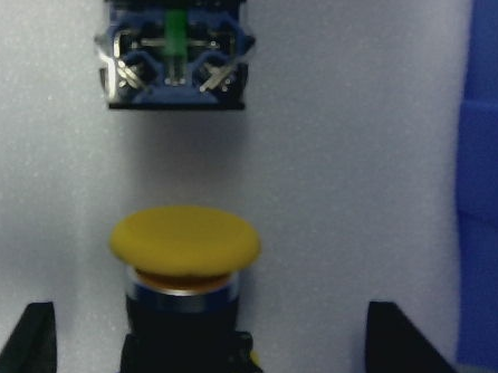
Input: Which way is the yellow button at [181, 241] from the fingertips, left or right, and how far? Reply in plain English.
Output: It's 11 mm to the left.
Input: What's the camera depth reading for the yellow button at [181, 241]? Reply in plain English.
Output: 130 mm from the camera.
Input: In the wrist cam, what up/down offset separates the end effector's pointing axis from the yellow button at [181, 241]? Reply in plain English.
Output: Roughly 32 mm up.
